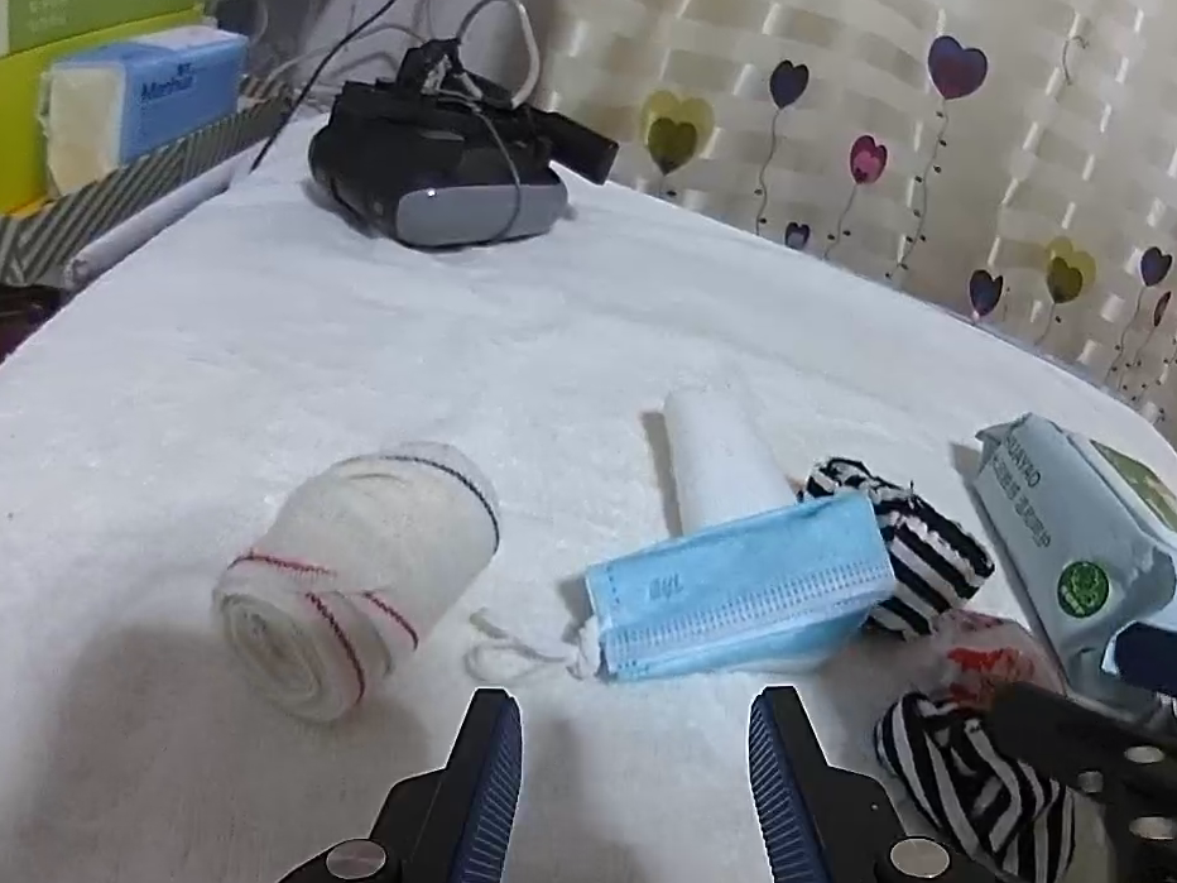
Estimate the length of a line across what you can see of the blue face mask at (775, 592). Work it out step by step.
Real size ≈ 8.3 cm
Endpoints: (597, 642), (889, 561)
Size in pixels = √((889 − 597)² + (642 − 561)²) = 303 px
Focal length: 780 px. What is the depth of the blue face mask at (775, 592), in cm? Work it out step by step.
Distance from the camera = focal length × real size ÷ size in pixels = 780 × 8.3 ÷ 303 = 21.4 cm
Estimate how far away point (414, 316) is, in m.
0.33
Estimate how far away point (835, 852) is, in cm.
8.0
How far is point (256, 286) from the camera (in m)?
0.31
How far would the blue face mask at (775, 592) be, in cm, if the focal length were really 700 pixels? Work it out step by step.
Distance from the camera = focal length × real size ÷ size in pixels = 700 × 8.3 ÷ 303 = 19.2 cm
